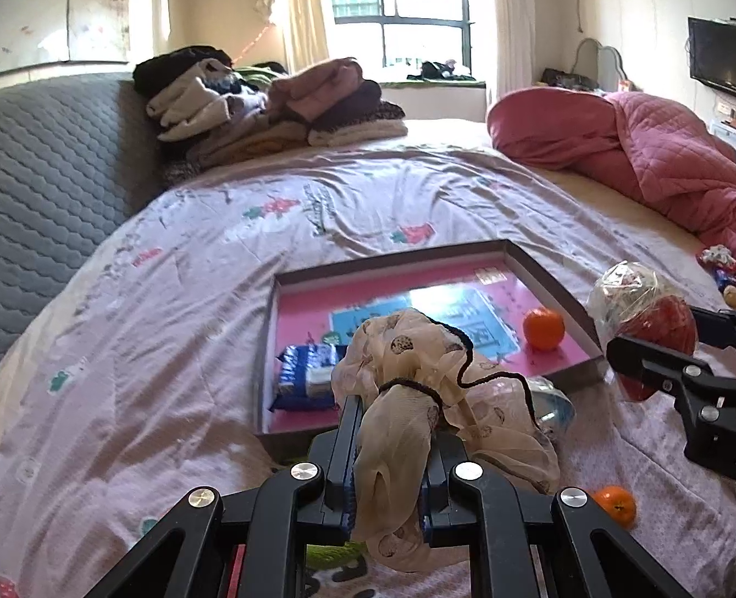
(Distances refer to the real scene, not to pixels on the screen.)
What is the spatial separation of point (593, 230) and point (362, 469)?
0.56m

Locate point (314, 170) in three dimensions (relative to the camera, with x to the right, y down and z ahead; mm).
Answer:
(-136, -322, 803)

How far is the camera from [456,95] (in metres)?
2.52

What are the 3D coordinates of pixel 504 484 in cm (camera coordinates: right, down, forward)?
(3.1, 4.3, 6.6)

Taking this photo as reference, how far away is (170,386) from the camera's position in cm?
29.0

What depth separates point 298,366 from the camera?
0.879 ft

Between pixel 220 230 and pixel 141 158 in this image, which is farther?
pixel 141 158

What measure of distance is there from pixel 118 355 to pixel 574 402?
49.0cm

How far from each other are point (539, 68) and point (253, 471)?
357.4 centimetres

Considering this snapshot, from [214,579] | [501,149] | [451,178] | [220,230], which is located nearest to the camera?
[214,579]

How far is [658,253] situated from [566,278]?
9.63 inches

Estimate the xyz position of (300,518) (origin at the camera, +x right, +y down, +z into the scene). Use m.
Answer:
(-0.016, 0.048, 0.063)

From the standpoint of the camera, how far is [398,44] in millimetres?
2721

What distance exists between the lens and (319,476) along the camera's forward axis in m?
0.07

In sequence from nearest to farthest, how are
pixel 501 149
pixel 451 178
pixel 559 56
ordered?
pixel 451 178, pixel 501 149, pixel 559 56

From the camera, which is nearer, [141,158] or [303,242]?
[303,242]

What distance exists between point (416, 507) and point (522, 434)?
42 mm

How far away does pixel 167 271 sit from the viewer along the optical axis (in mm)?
484

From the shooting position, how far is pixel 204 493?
63 mm

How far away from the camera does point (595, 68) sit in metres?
2.23

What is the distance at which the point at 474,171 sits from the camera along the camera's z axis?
71.9 centimetres

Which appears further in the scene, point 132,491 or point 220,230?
point 220,230

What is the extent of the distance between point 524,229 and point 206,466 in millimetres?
520
